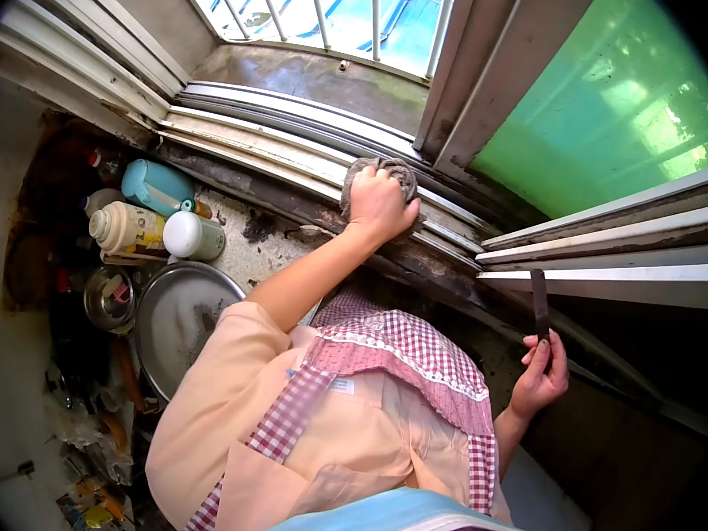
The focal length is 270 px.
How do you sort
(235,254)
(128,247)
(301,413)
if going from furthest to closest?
1. (235,254)
2. (128,247)
3. (301,413)

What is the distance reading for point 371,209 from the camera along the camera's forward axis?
13.97 inches

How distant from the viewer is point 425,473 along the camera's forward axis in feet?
0.519

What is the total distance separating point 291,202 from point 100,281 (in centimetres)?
61.0

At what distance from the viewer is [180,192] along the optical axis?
595 mm

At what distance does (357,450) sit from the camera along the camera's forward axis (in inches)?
6.50

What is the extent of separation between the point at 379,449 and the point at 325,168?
412 millimetres

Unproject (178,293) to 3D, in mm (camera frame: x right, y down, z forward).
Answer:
(-447, 70, 588)

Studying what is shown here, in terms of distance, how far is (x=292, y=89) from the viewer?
0.487 metres

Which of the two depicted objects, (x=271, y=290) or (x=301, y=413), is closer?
(x=301, y=413)

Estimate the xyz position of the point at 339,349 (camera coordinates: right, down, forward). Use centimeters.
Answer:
(-1.3, 8.2, 25.6)

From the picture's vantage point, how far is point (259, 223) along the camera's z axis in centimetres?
65.5

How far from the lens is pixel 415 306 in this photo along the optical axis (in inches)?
53.49

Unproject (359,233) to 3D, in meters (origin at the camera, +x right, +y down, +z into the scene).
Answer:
(0.007, -0.041, 0.351)

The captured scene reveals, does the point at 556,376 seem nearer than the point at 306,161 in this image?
Yes

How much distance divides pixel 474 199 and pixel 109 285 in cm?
92.1

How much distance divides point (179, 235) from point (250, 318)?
0.361 metres

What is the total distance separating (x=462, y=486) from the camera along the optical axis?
0.529 feet

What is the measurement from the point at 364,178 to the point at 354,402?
28.5cm

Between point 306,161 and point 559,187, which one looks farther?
point 306,161

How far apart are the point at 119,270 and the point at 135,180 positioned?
26.7 centimetres

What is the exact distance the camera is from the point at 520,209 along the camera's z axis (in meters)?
0.403

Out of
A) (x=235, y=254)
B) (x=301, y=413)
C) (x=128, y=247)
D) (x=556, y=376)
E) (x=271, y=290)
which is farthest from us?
(x=235, y=254)
